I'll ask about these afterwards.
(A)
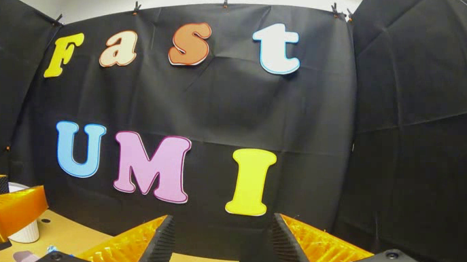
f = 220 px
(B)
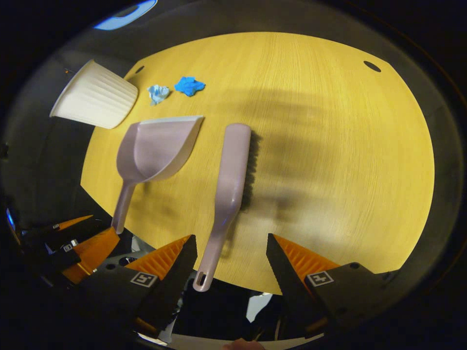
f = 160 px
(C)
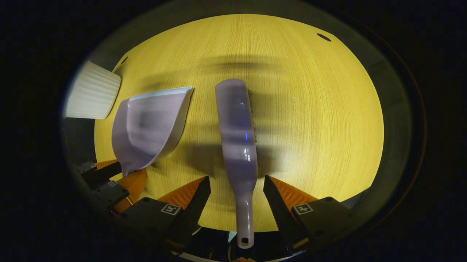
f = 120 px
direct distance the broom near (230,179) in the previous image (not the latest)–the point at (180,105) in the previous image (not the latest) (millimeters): 245
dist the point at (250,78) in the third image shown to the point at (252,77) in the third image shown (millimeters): 5
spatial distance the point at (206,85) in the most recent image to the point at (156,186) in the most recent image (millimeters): 233
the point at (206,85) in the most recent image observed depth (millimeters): 163
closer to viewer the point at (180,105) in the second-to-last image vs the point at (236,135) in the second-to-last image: point at (236,135) in the second-to-last image
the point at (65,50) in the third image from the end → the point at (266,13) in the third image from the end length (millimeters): 1472
